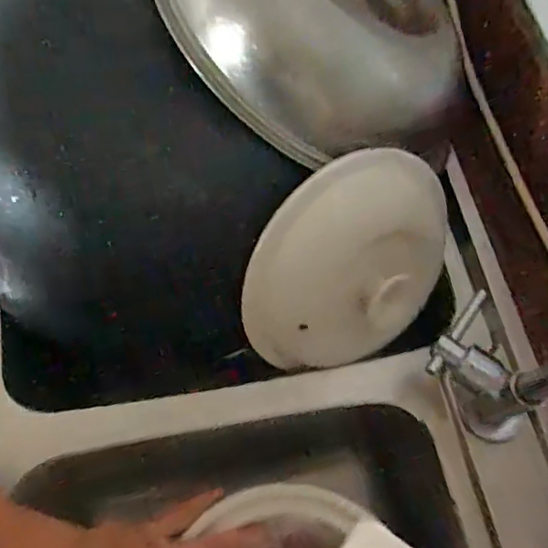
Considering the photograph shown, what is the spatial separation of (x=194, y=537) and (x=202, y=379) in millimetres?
121

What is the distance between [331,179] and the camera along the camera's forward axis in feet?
1.148

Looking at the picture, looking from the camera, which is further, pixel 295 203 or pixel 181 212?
pixel 181 212

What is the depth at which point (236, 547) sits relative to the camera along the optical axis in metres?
0.425

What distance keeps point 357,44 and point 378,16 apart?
0.023 metres

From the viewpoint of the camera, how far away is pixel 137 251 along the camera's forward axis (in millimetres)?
425

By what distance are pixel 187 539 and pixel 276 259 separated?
22.7 cm

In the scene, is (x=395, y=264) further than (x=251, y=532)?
No

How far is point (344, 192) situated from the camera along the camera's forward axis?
35.4 centimetres

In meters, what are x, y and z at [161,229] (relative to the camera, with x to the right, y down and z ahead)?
(-0.085, -0.033, 0.419)

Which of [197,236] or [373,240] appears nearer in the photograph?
[373,240]

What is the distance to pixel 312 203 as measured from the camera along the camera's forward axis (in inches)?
13.82

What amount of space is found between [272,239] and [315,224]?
2.9cm

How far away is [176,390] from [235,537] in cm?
12.3

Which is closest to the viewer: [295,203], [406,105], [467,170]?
[295,203]

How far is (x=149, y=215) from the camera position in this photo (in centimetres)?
41.8

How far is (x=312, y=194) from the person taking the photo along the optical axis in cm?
35.0

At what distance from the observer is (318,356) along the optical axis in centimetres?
40.9

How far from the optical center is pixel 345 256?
369 millimetres

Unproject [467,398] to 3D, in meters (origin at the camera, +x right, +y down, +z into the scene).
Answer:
(0.140, 0.089, 0.403)

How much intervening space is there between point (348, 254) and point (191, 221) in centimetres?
12.2

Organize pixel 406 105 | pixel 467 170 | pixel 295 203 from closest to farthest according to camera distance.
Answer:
pixel 295 203, pixel 406 105, pixel 467 170

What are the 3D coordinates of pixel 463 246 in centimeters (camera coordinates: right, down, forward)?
(16.2, -2.3, 47.9)
